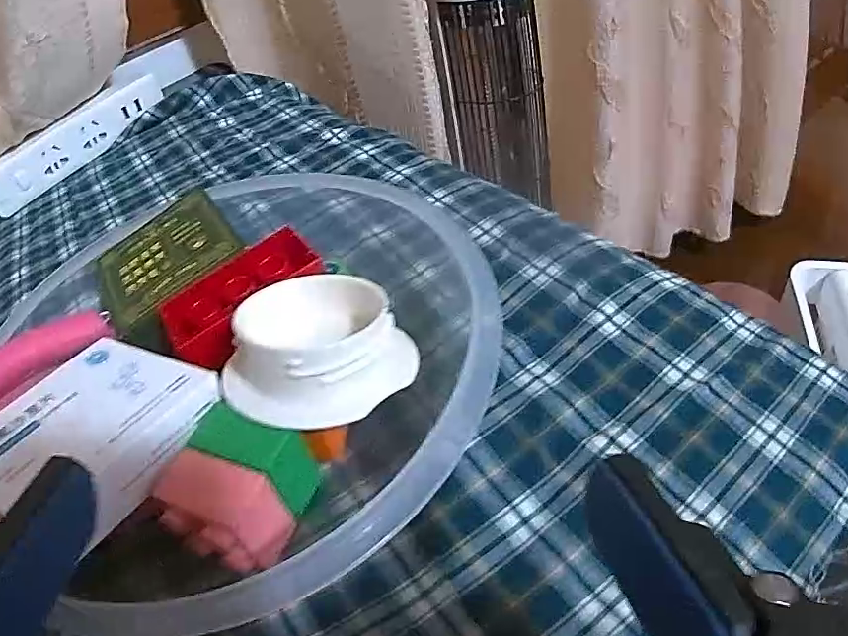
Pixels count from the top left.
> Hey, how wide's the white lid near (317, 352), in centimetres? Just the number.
6
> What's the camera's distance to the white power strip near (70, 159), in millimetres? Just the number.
480
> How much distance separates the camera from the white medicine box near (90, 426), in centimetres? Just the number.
18
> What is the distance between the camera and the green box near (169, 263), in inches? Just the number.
10
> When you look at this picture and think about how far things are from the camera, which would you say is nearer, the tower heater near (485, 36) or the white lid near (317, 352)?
white lid
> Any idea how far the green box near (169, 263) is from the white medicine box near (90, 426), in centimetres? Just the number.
10
